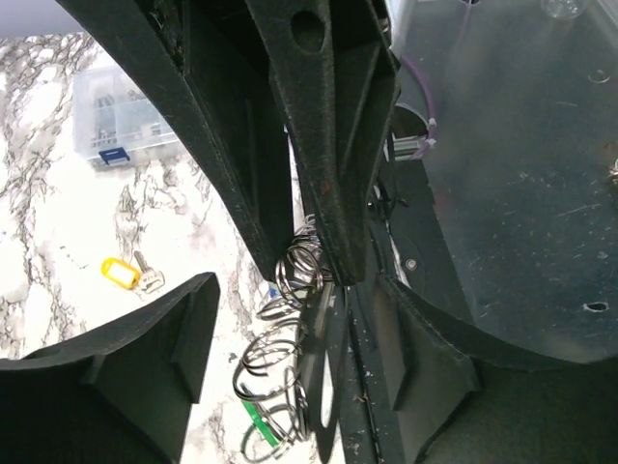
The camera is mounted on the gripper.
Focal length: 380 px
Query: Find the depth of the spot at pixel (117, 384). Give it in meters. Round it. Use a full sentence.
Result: The spot at pixel (117, 384) is at a depth of 0.07 m.
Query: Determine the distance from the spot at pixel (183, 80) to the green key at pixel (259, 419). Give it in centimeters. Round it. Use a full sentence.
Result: distance from the spot at pixel (183, 80) to the green key at pixel (259, 419) is roughly 32 cm
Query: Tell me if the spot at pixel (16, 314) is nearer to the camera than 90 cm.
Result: yes
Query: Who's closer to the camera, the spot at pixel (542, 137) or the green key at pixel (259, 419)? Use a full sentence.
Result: The spot at pixel (542, 137) and the green key at pixel (259, 419) differ in depth, and the closer of them is the green key at pixel (259, 419).
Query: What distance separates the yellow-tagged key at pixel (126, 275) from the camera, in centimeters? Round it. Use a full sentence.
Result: The distance between the lens and the yellow-tagged key at pixel (126, 275) is 40 cm.
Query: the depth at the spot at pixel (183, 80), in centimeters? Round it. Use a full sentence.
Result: The spot at pixel (183, 80) is at a depth of 10 cm.
